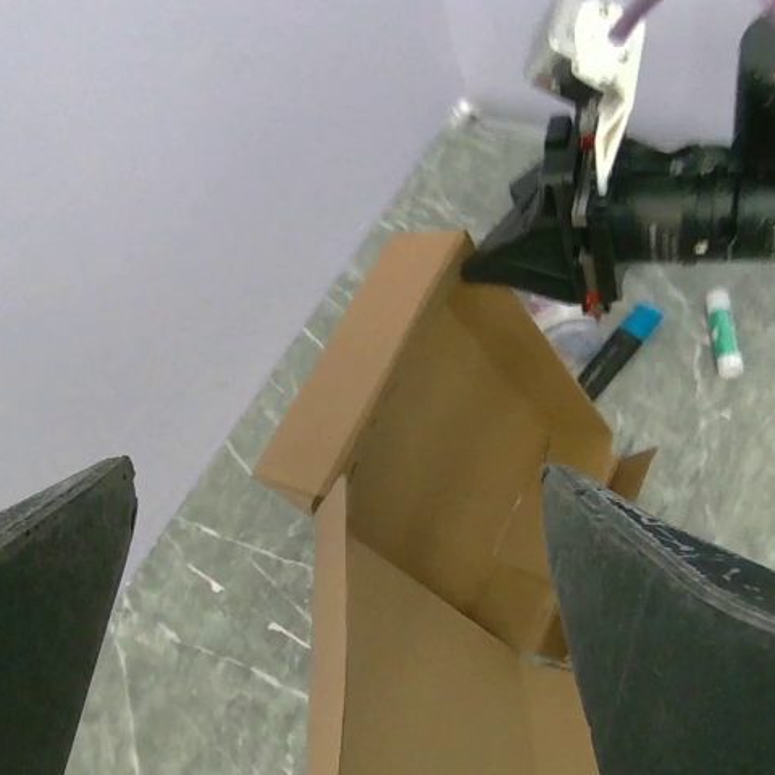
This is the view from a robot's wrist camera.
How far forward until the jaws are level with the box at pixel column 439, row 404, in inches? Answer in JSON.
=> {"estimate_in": 9.3}
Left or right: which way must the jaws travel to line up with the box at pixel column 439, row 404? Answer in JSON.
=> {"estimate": "right"}
